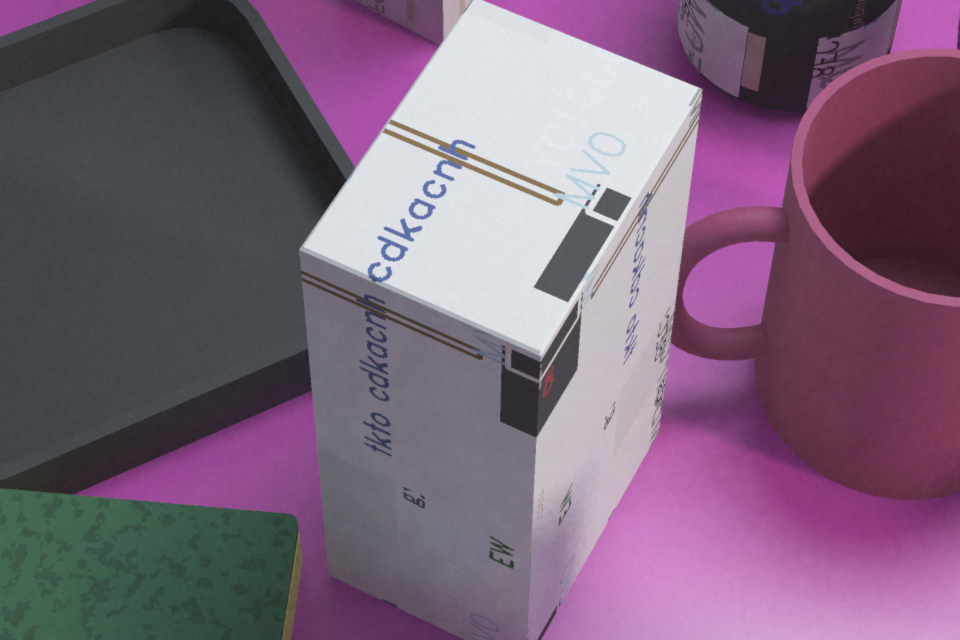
Input: Which is farther out, the mug at pixel (x=839, y=321) or the box at pixel (x=496, y=321)?
Output: mug
Input: the surface at (x=441, y=21) vs the surface at (x=326, y=333), which is further away
Output: surface at (x=441, y=21)
Input: Distance from the surface at (x=454, y=602) to the mug at pixel (x=839, y=321), in inches? Digits only.
Output: 5.3
Input: What's the distance to the surface at (x=893, y=309) from the camera position, in inches? Digits only.
Output: 26.8
Input: Straight-line distance, the box at pixel (x=496, y=321) to the surface at (x=893, y=309), in inches? Digits only.
Output: 5.5
Input: Find the depth of the surface at (x=624, y=347). In inches, please. Digits only.
Output: 26.5
